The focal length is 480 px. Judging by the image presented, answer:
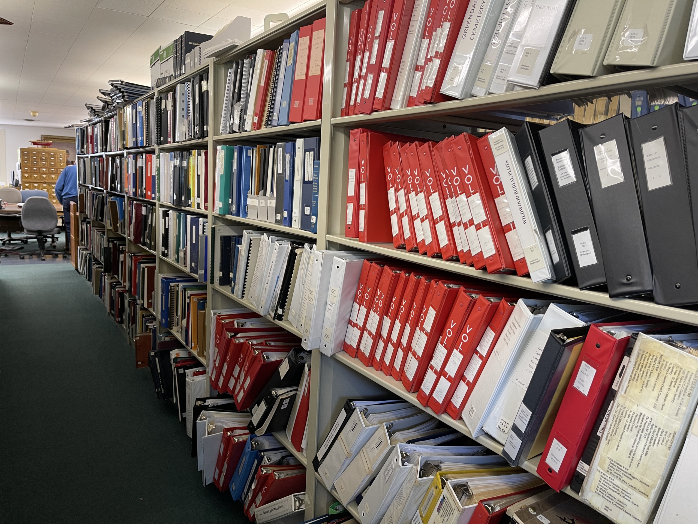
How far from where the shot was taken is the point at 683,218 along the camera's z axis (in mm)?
722

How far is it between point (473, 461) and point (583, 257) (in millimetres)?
641

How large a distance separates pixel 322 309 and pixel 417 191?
531mm

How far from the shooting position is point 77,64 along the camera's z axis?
21.1ft

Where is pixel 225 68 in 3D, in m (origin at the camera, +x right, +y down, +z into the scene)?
(-0.60, -0.95, 2.36)

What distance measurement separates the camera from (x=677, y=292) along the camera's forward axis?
0.73 meters

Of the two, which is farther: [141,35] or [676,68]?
[141,35]

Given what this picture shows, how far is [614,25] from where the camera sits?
30.6 inches

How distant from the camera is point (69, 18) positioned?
14.8 ft

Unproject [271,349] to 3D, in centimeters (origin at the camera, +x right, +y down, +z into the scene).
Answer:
(-33, 37, 205)

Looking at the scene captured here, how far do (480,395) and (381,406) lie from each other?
52 cm

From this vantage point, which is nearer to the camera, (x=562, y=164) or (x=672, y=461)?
(x=672, y=461)

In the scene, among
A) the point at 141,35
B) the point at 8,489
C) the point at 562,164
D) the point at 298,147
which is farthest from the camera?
the point at 141,35

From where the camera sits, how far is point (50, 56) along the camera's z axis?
6.07 metres

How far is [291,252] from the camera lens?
5.97 ft

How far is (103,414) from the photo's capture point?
112 inches

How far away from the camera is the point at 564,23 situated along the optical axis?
862 mm

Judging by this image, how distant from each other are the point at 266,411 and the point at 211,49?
1.69 m

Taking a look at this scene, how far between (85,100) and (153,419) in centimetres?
894

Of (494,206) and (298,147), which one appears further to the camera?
(298,147)

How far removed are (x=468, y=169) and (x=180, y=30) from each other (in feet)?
15.2

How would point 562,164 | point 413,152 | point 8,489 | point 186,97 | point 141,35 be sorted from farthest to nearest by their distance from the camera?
point 141,35, point 186,97, point 8,489, point 413,152, point 562,164

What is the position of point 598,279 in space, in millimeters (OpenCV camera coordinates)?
(431, 29, 833)
